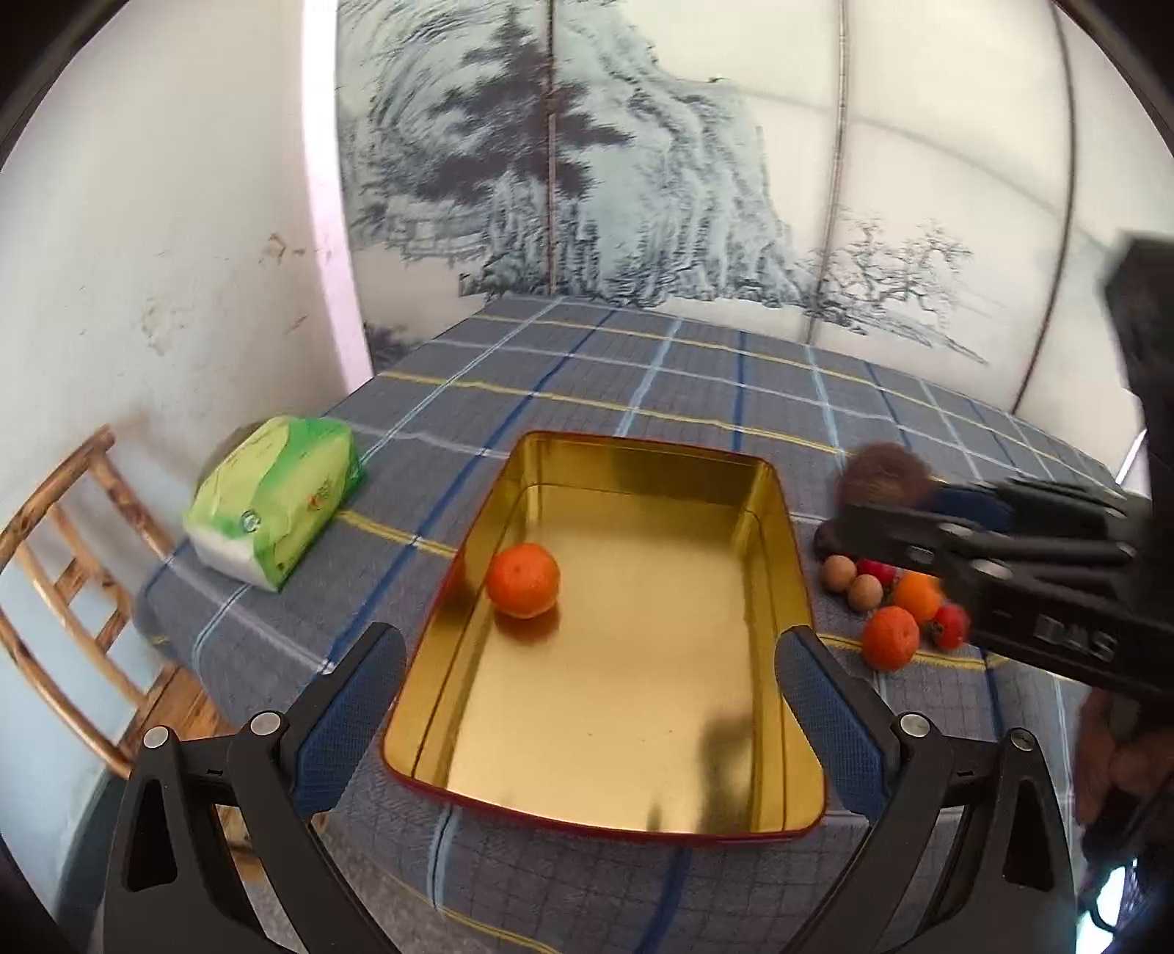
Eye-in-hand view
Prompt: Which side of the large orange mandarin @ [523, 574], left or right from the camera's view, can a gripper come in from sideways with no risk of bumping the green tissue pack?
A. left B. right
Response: B. right

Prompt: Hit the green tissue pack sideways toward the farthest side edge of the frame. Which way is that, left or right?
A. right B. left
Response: A. right

